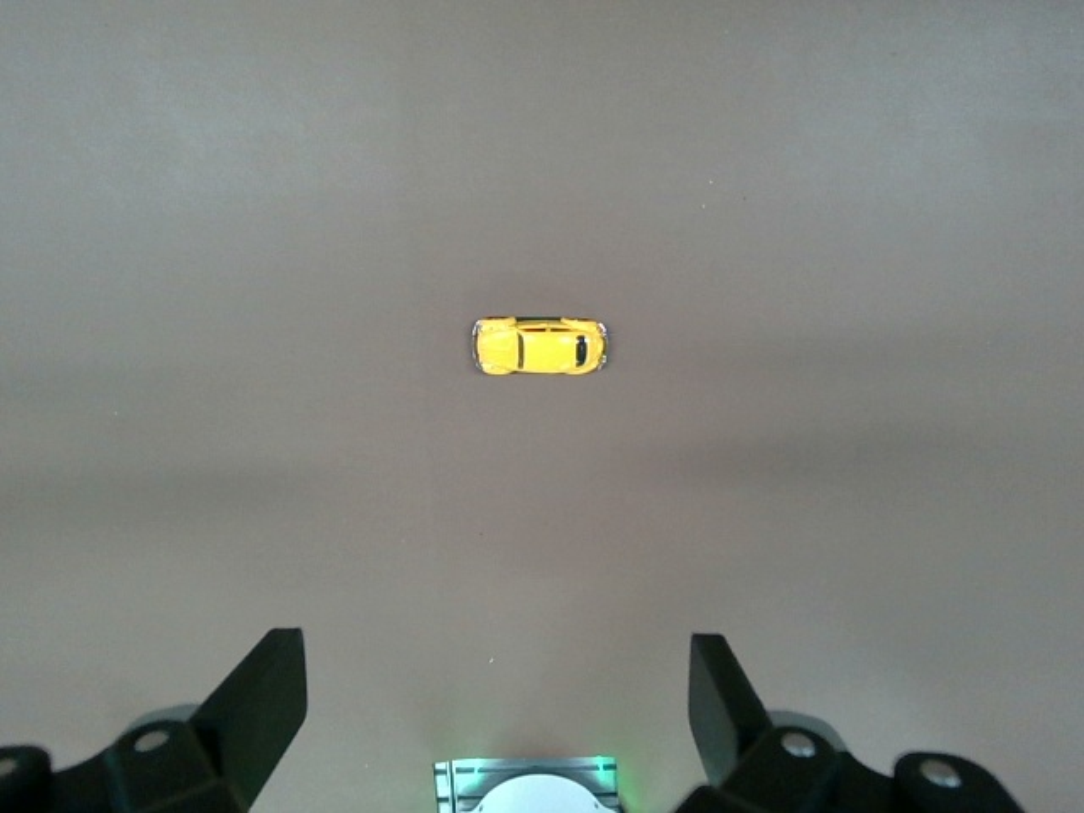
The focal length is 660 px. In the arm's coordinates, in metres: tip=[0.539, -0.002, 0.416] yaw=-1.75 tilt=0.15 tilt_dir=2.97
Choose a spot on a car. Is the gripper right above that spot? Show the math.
Car: pixel (539, 348)
Spot straight below the gripper: (527, 356)
Error right in the image ≈ 0.010 m
Error up in the image ≈ 0.007 m
Image right, in the arm's axes = (cos(yaw), sin(yaw)) = (cos(-1.75), sin(-1.75)) = (-0.178, -0.984)
Image up, in the arm's axes = (-sin(yaw), cos(yaw)) = (0.984, -0.178)
Move = error right × image right + error up × image up = 0.010 × (-0.178, -0.984) + 0.007 × (0.984, -0.178) = (0.005, -0.011) m
Goal = tip + move = (0.539, -0.002) + (0.005, -0.011) = (0.544, -0.013) m
Length of the move = √(0.005² + (-0.011)²) = 0.012 m
Lined up (within 0.02 m)? 0.012 < 0.02, so yes
